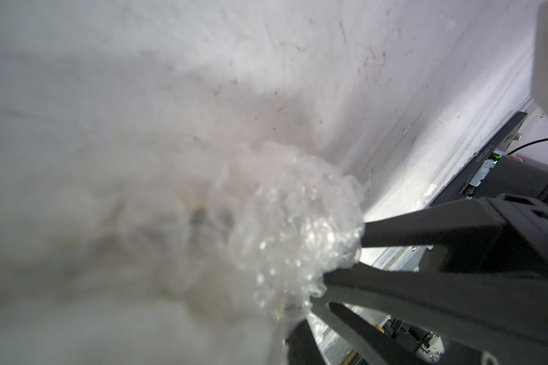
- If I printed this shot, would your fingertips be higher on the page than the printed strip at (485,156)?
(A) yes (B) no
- B
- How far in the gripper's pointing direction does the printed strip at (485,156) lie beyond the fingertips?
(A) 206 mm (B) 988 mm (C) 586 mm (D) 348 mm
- A
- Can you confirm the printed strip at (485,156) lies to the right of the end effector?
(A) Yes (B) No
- A
